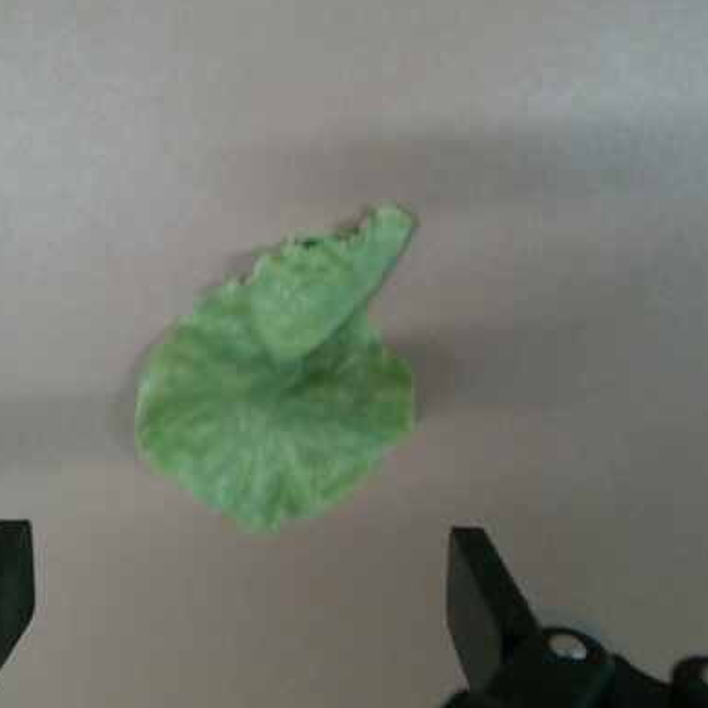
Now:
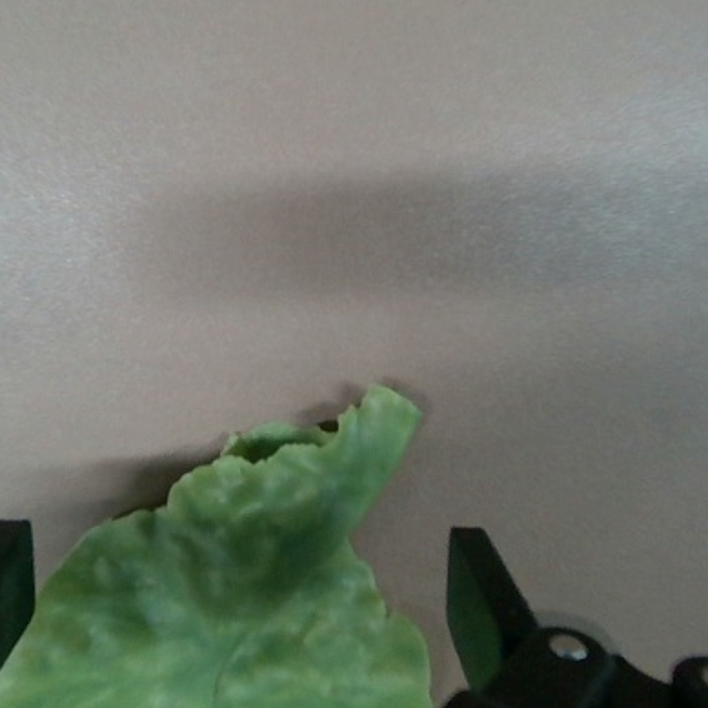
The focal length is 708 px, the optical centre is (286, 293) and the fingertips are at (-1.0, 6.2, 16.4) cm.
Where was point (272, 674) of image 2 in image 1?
[314, 391]
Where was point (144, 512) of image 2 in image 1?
[236, 283]
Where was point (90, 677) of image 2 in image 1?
[200, 390]
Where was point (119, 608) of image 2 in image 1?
[218, 347]
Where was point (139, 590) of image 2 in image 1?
[230, 337]
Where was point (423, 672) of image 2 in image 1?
[410, 389]
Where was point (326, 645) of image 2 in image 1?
[349, 375]
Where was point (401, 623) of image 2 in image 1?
[397, 360]
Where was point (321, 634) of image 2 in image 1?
[345, 368]
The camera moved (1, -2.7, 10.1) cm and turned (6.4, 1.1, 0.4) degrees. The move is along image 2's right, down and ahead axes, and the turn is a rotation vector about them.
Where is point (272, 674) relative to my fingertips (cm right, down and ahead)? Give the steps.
In image 1: (314, 391)
Lens distortion: small
Corrected for the turn = (314, 391) rotated by (-6.4, -1.1, -0.4) degrees = (302, 473)
Shift in y = 473 − 674 = -201 px
Pixels from centre = 473 − 293 = 180 px
Depth = (focal length × move down − pixels from centre × move ahead) ÷ shift = (708 × (-2.7) − 180 × 10.1) ÷ (-201) = (-1911.6 − 1818) ÷ (-201) = -3729.6 ÷ (-201) = 18.6 cm
Right of the camera = (x − centre x) × depth ÷ focal length = (272 − 286) × 18.6 ÷ 708 = -0.4 cm
Down from the camera = (y − centre y) × depth ÷ focal length = (674 − 293) × 18.6 ÷ 708 = 10.0 cm
From the fingertips = (right, down, depth) − fingertips = (-0.4, 10.0, 18.6) − (-1.0, 6.2, 16.4) = (0.6, 3.8, 2.2) cm
Between the fingers? no
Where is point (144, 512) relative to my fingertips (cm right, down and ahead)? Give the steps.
In image 1: (236, 283)
Lens distortion: small
Corrected for the turn = (236, 283) rotated by (-6.4, -1.1, -0.4) degrees = (222, 363)
Shift in y = 363 − 512 = -149 px
Pixels from centre = 363 − 293 = 70 px
Depth = (focal length × move down − pixels from centre × move ahead) ÷ shift = (708 × (-2.7) − 70 × 10.1) ÷ (-149) = (-1911.6 − 707) ÷ (-149) = -2618.6 ÷ (-149) = 17.6 cm
Right of the camera = (x − centre x) × depth ÷ focal length = (144 − 286) × 17.6 ÷ 708 = -3.5 cm
Down from the camera = (y − centre y) × depth ÷ focal length = (512 − 293) × 17.6 ÷ 708 = 5.4 cm
From the fingertips = (right, down, depth) − fingertips = (-3.5, 5.4, 17.6) − (-1.0, 6.2, 16.4) = (-2.5, -0.8, 1.2) cm
Between the fingers? maybe
